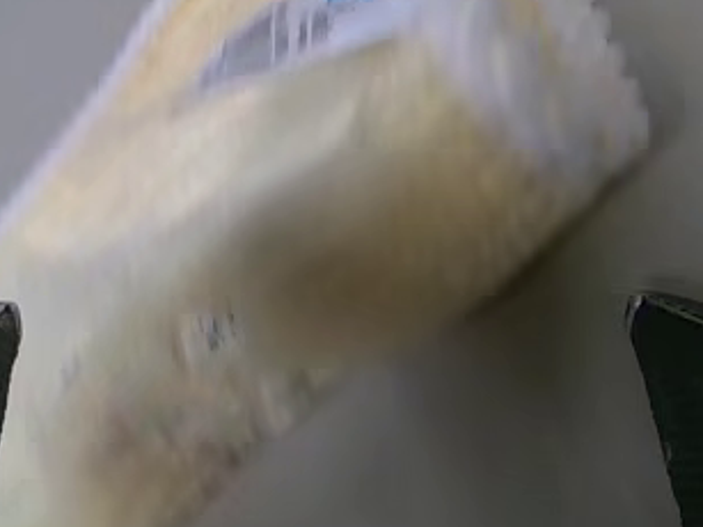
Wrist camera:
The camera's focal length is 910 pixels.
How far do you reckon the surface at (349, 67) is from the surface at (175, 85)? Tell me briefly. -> About 5.6 cm apart.
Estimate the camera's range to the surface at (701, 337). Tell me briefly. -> 8.9 cm.
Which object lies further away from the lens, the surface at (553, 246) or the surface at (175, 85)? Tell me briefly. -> The surface at (175, 85).
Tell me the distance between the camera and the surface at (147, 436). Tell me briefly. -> I'd estimate 13.2 cm.
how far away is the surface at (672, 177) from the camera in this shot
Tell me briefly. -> Depth: 10.3 cm.
